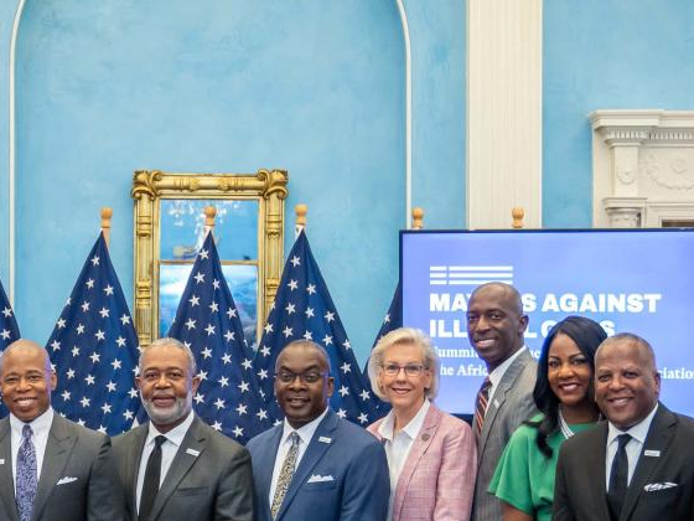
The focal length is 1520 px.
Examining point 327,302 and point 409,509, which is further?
point 327,302

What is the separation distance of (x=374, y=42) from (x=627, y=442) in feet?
11.8

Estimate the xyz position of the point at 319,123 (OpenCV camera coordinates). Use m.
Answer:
(-0.14, -0.66, 7.36)

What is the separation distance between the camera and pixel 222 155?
7.29 m

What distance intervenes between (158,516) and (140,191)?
9.57 ft

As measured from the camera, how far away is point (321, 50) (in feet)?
24.3

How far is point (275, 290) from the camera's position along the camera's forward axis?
283 inches

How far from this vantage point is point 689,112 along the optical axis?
7.27 m

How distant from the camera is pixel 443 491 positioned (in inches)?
182

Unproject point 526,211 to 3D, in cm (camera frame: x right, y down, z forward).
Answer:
(82, -22, 716)

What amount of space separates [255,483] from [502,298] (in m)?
0.99

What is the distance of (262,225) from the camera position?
7217mm

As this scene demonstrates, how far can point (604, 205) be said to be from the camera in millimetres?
7227

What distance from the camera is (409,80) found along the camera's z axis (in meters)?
7.29

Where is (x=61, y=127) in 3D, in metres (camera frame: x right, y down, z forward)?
(-1.37, -0.64, 7.24)

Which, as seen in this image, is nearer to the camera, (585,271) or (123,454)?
(123,454)

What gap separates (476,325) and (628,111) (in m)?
2.63

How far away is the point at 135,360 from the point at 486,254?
162cm

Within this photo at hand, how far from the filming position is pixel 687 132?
7.28 meters

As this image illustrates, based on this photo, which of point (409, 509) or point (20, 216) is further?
point (20, 216)

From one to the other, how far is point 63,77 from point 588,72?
249cm
